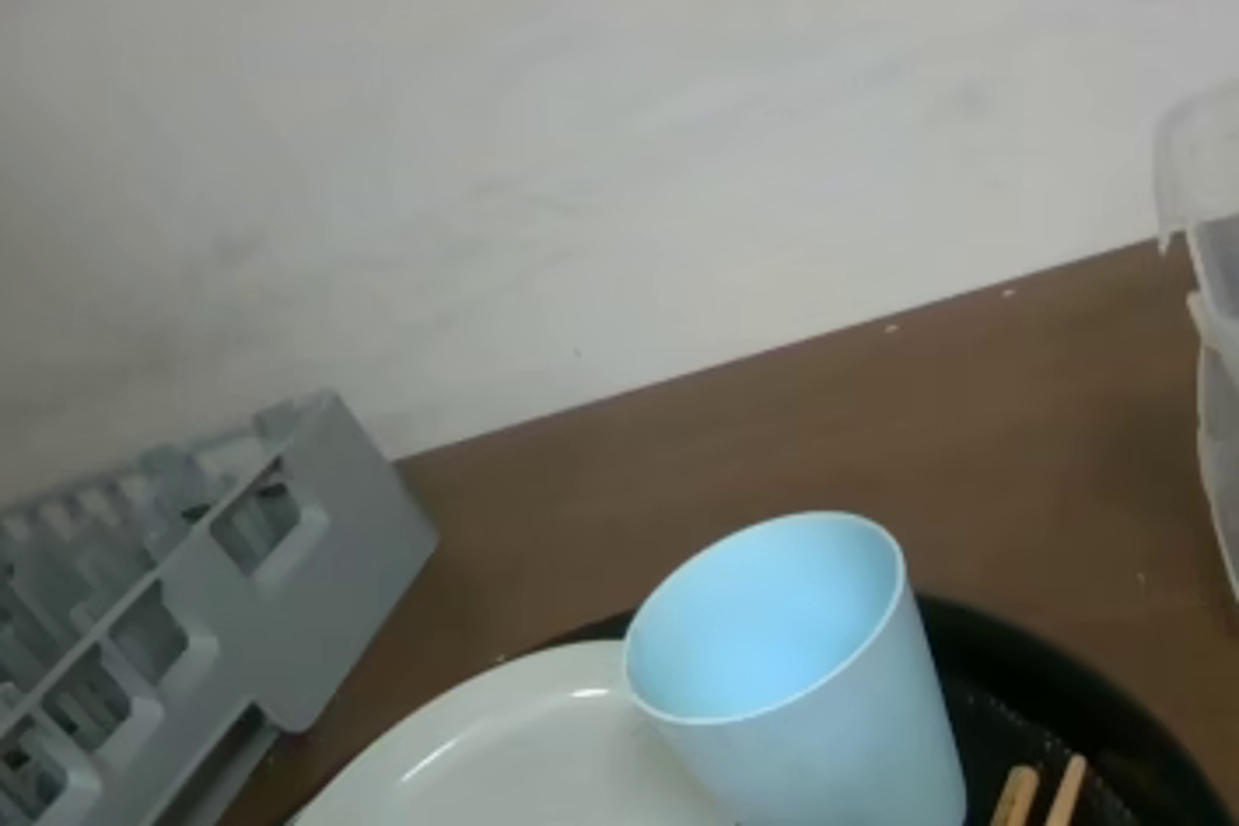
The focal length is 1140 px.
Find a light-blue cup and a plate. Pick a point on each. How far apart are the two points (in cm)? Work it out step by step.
Light-blue cup: at (775, 642), depth: about 32.5 cm
Plate: at (526, 775), depth: about 41.3 cm
Difference in the image plane: about 10.3 cm
Depth difference = 41.3 - 32.5 = 8.8 cm
Straight-line distance = sqrt(difference in the image plane^2 + depth difference^2) = sqrt(10.3^2 + 8.8^2) = 13.5 cm
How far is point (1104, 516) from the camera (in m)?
0.403
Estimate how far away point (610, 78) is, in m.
0.596
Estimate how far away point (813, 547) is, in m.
0.311
